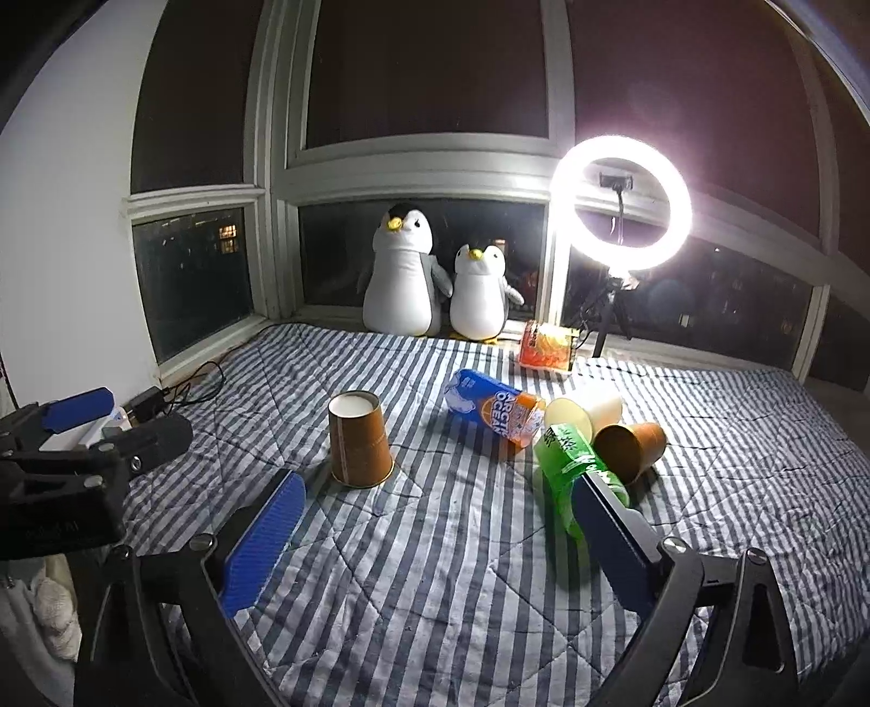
grip width for the cup at column 358, row 435: 5.9 centimetres
the cup at column 358, row 435 long side: 10.6 centimetres
range the blue-orange drink carton at column 476, row 396 to the cup at column 358, row 435: 16.6 centimetres
the cup at column 358, row 435 distance from lens: 32.2 centimetres
